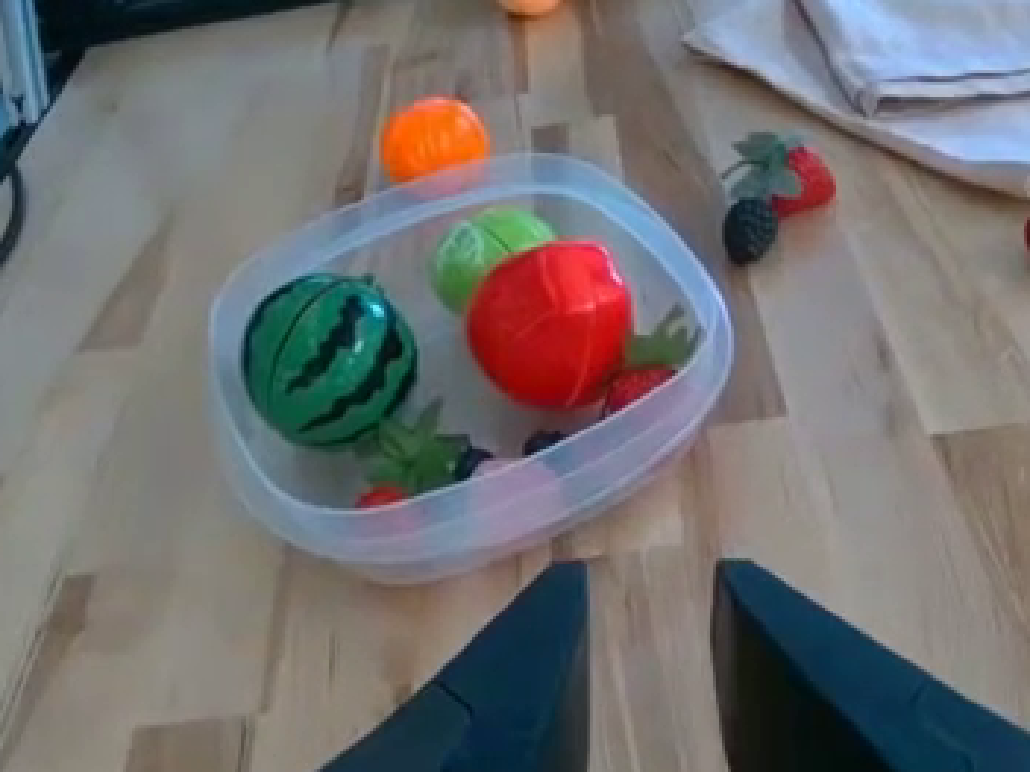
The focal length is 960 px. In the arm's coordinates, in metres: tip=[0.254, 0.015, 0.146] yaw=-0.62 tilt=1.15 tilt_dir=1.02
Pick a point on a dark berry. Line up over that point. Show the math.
Dark berry: at (749, 224)
Going straight down, the gripper lands: below the image
Error right in the image ≈ 0.041 m
Error up in the image ≈ 0.270 m
Image right, in the arm's axes = (cos(yaw), sin(yaw)) = (cos(-0.62), sin(-0.62)) = (0.814, -0.581)
Image up, in the arm's axes = (-sin(yaw), cos(yaw)) = (0.581, 0.814)
Move = error right · image right + error up · image up = 0.041 · (0.814, -0.581) + 0.270 · (0.581, 0.814) = (0.190, 0.196) m
Goal = tip + move = (0.254, 0.015) + (0.190, 0.196) = (0.444, 0.211) m
Distance to move = √(0.190² + 0.196²) = 0.273 m
Lined up already (within 0.02 m)? 0.273 ≥ 0.02, so no
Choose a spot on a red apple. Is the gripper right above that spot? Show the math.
Red apple: at (550, 324)
Going straight down, the gripper lands: below the image
Error right in the image ≈ -0.034 m
Error up in the image ≈ 0.178 m
Image right, in the arm's axes = (cos(yaw), sin(yaw)) = (cos(-0.62), sin(-0.62)) = (0.814, -0.581)
Image up, in the arm's axes = (-sin(yaw), cos(yaw)) = (0.581, 0.814)
Move = error right · image right + error up · image up = -0.034 · (0.814, -0.581) + 0.178 · (0.581, 0.814) = (0.076, 0.165) m
Goal = tip + move = (0.254, 0.015) + (0.076, 0.165) = (0.330, 0.180) m
Distance to move = √(0.076² + 0.165²) = 0.182 m
Lined up (within 0.02 m)? 0.182 ≥ 0.02, so no
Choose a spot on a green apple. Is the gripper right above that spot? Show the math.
Green apple: at (488, 253)
Going straight down, the gripper lands: below the image
Error right in the image ≈ -0.058 m
Error up in the image ≈ 0.231 m
Image right, in the arm's axes = (cos(yaw), sin(yaw)) = (cos(-0.62), sin(-0.62)) = (0.814, -0.581)
Image up, in the arm's axes = (-sin(yaw), cos(yaw)) = (0.581, 0.814)
Move = error right · image right + error up · image up = -0.058 · (0.814, -0.581) + 0.231 · (0.581, 0.814) = (0.087, 0.222) m
Goal = tip + move = (0.254, 0.015) + (0.087, 0.222) = (0.341, 0.237) m
Distance to move = √(0.087² + 0.222²) = 0.238 m
Lined up (within 0.02 m)? 0.238 ≥ 0.02, so no
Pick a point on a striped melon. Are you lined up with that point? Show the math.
Striped melon: at (330, 353)
Going straight down, the gripper lands: below the image
Error right in the image ≈ -0.104 m
Error up in the image ≈ 0.170 m
Image right, in the arm's axes = (cos(yaw), sin(yaw)) = (cos(-0.62), sin(-0.62)) = (0.814, -0.581)
Image up, in the arm's axes = (-sin(yaw), cos(yaw)) = (0.581, 0.814)
Move = error right · image right + error up · image up = -0.104 · (0.814, -0.581) + 0.170 · (0.581, 0.814) = (0.014, 0.199) m
Goal = tip + move = (0.254, 0.015) + (0.014, 0.199) = (0.268, 0.214) m
Distance to move = √(0.014² + 0.199²) = 0.199 m
Lined up (within 0.02 m)? 0.199 ≥ 0.02, so no
